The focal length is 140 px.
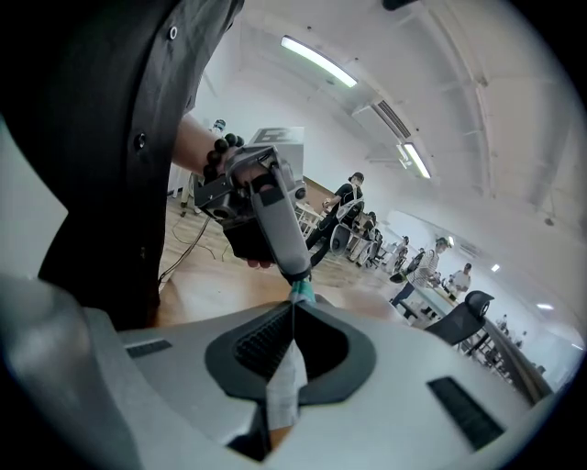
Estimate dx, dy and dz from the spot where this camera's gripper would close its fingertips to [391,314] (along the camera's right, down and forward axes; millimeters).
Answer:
(508, 373, 453)

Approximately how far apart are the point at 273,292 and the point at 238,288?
10.8 cm

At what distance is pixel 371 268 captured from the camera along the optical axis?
3.91m

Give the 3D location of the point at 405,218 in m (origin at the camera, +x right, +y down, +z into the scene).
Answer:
(4.023, -0.456, 4.140)

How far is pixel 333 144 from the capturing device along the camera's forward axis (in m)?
3.01

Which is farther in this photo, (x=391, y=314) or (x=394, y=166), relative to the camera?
(x=394, y=166)

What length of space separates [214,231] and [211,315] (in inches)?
79.82

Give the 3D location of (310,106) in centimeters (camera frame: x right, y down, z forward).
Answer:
(38.5, -287.7, 250.1)

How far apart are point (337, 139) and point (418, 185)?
289.2 centimetres

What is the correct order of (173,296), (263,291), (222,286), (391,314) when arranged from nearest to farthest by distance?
(173,296), (222,286), (263,291), (391,314)

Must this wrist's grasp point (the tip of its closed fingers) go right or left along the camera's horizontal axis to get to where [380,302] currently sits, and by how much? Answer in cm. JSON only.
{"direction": "right", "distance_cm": 47.8}

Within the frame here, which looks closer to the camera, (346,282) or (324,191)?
(346,282)

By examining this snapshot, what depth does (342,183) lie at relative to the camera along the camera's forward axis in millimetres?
3482

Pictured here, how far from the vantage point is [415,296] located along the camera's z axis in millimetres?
1564

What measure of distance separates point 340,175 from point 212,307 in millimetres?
3813

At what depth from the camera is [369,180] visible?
11.768ft

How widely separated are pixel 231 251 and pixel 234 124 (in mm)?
2707

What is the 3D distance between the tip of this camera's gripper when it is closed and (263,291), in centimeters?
31.1

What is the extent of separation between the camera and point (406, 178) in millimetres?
3633

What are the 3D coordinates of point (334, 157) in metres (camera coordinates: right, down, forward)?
(1.024, -1.869, 3.156)

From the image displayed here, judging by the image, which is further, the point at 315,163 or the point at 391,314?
the point at 315,163

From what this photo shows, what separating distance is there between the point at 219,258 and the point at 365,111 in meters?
3.09

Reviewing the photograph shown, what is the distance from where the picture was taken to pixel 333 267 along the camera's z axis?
8.969ft

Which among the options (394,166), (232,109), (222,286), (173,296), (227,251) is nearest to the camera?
(173,296)

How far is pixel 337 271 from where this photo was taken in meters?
2.68

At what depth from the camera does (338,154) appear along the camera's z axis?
3.15m

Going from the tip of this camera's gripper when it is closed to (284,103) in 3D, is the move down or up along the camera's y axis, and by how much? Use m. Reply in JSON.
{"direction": "up", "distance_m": 2.889}
